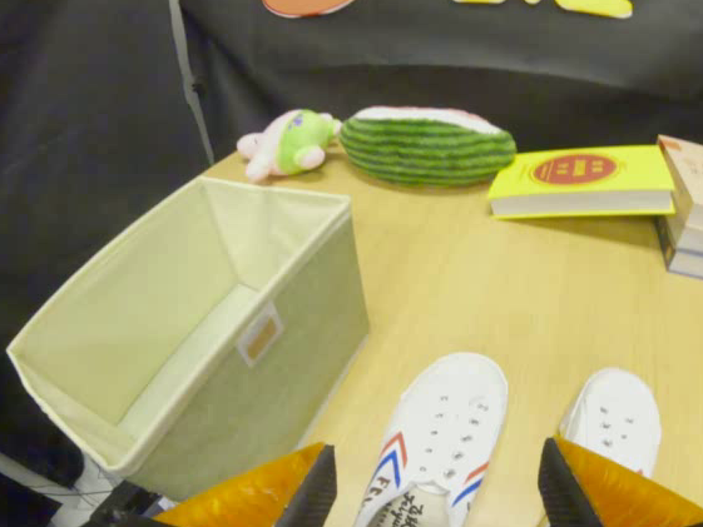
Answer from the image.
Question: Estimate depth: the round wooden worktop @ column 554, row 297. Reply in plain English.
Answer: Its depth is about 43.1cm.

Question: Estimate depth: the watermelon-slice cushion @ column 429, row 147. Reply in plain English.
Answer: It's 59.5cm away.

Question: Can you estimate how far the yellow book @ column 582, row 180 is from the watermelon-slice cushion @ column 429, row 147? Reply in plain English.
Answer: That's roughly 23.3cm.

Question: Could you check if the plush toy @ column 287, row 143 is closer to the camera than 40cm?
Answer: No.

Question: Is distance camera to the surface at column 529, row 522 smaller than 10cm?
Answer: No.

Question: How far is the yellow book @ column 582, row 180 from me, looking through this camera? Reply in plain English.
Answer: Maybe 50.3cm.

